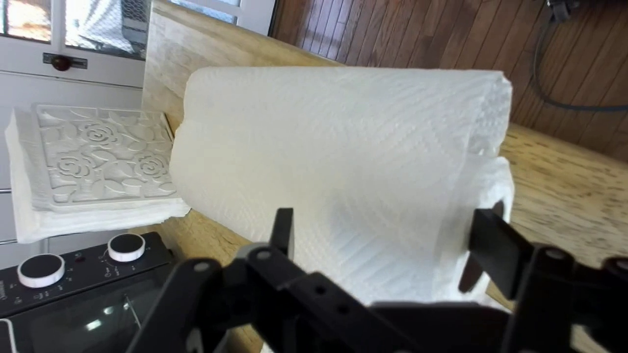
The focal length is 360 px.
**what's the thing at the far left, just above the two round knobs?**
It's a stack of white napkins in a holder with an embossed rose pattern.

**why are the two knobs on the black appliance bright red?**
They aren't red; they have black faces with white or silver rims.

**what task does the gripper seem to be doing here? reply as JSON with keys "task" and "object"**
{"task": "grasping or handling a paper towel roll", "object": "white paper towel roll"}

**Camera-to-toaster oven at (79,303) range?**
407 millimeters

